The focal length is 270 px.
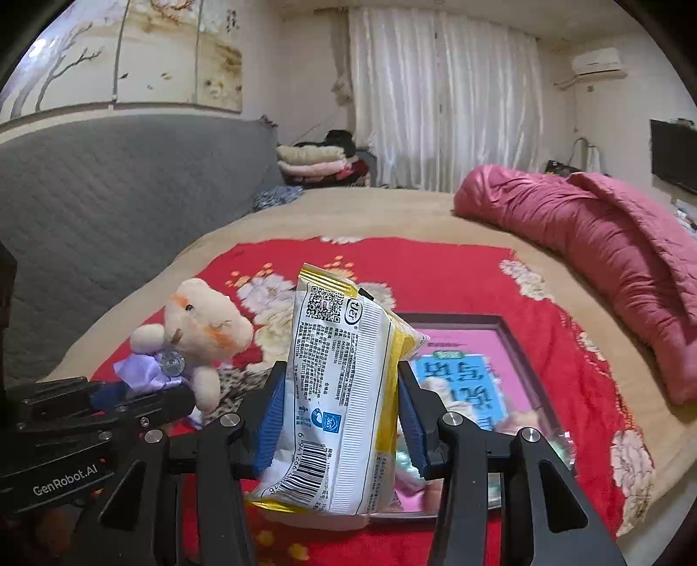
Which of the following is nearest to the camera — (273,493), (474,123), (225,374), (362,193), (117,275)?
(273,493)

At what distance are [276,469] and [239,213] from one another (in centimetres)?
137.2

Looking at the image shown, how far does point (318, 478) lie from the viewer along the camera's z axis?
87mm

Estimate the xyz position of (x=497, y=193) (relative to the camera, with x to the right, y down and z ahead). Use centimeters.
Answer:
(63.0, -42.7, 91.3)

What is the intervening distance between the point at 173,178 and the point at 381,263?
0.837 meters

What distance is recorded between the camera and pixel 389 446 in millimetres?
102

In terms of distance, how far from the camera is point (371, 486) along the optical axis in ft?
0.307

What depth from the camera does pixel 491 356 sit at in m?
0.358

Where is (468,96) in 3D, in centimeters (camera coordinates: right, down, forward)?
(131.4, -212.6, 200.0)

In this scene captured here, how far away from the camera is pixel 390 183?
105.08 inches

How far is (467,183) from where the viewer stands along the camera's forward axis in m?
1.012

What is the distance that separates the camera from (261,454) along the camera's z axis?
7.0cm

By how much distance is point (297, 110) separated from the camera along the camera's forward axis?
2348 millimetres

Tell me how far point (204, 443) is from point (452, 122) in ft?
10.049

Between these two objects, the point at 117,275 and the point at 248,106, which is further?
the point at 248,106

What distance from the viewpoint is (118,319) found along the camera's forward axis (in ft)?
1.582

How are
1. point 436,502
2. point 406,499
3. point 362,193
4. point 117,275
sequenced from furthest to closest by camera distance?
point 362,193
point 117,275
point 406,499
point 436,502

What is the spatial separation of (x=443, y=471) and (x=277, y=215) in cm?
123.2

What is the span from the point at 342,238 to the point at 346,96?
94.90 inches

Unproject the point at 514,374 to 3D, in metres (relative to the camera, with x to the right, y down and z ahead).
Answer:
(0.246, 0.111, 0.321)

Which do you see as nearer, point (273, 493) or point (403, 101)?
point (273, 493)

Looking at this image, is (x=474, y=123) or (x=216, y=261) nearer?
(x=216, y=261)

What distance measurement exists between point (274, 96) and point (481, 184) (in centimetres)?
227.1
